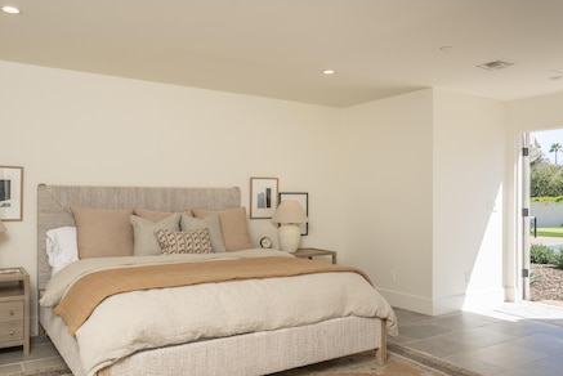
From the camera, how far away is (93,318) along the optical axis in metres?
2.50

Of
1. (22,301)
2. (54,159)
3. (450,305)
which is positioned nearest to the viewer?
(22,301)

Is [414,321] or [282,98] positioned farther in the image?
[282,98]

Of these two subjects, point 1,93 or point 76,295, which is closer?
point 76,295

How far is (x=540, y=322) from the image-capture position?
482 centimetres

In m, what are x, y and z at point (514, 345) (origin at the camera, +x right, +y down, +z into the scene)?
(2.00, 1.36, 4.00)

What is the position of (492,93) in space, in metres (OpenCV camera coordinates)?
(2.34, -1.04, 5.37)

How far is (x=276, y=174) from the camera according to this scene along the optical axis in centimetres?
564

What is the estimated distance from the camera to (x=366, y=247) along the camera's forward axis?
5788mm

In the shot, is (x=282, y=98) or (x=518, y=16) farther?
(x=282, y=98)

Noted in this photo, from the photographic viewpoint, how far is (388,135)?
18.2 ft

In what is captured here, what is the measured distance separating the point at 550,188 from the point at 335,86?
4.14 metres

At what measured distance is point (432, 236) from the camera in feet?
16.5

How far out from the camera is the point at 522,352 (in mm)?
3828

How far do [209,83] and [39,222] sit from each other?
2.11 meters

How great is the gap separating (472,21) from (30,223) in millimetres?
3883

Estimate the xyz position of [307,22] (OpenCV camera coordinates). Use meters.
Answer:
(0.17, -1.10, 3.22)

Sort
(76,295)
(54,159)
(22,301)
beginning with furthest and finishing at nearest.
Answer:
1. (54,159)
2. (22,301)
3. (76,295)

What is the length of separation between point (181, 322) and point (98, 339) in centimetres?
44

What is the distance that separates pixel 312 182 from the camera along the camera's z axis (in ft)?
19.5

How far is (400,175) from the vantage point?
5.41m

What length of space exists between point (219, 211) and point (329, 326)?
204cm

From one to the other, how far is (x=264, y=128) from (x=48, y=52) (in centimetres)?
246
